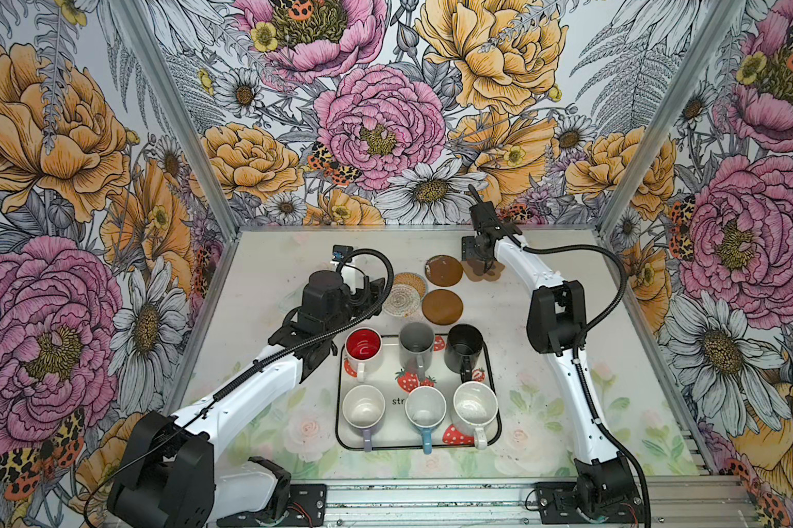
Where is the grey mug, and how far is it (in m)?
(416, 345), 0.936 m
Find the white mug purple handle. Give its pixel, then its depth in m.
(363, 406), 0.866 m
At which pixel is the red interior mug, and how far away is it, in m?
(362, 344), 0.949 m
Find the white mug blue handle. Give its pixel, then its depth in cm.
(424, 408), 86.2 cm
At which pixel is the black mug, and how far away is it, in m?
(464, 346), 0.948 m
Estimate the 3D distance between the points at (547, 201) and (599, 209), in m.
0.177
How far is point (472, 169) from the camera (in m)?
1.127
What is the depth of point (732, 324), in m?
0.806
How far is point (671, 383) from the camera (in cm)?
96.6
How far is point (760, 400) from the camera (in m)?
0.743
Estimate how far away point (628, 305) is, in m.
1.088
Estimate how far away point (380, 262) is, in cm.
65.5
